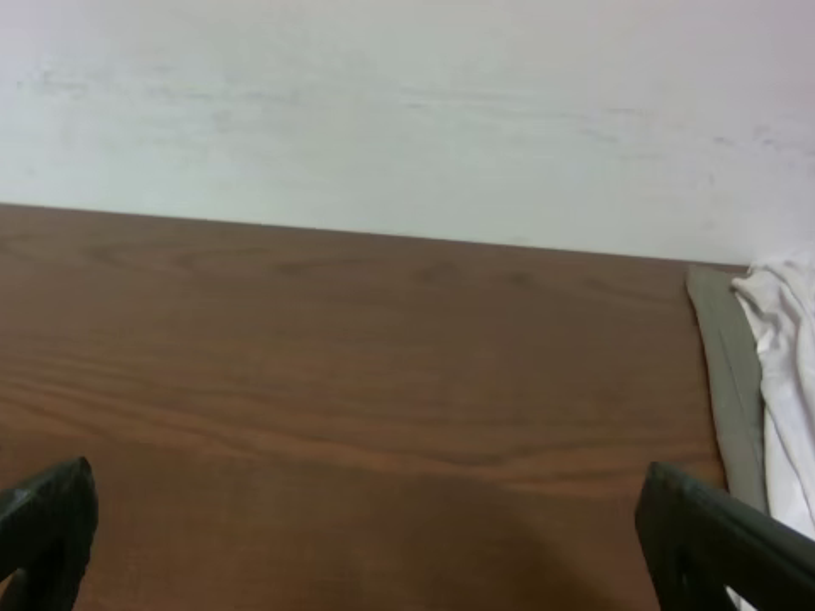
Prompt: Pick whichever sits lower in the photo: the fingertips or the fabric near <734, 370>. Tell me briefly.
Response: In the photo, the fingertips appear lower than the fabric near <734, 370>.

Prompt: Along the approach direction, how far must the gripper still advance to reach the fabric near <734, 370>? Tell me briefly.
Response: Around 0.281 metres to go.

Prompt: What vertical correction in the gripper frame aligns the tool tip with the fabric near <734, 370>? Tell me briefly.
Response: Move 0.145 metres down.

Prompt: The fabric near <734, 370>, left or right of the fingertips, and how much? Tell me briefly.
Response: 0.274 metres right, more or less.

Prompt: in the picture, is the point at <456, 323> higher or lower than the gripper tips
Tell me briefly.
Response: The point at <456, 323> is higher in the picture.

